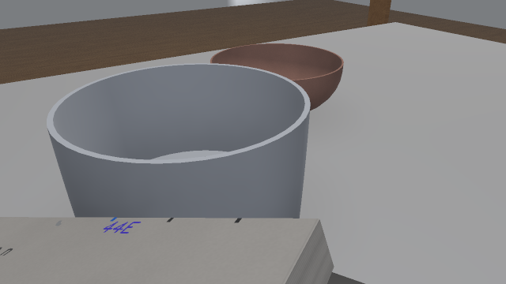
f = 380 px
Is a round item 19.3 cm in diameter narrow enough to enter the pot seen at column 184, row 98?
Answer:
nope
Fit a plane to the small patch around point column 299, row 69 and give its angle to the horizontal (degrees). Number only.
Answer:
60
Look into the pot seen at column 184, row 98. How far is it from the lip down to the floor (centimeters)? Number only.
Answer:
6.0
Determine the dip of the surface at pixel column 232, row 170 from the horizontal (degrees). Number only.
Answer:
90
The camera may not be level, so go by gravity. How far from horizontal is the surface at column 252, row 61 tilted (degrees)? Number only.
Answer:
72
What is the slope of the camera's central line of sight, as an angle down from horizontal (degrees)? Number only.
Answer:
28
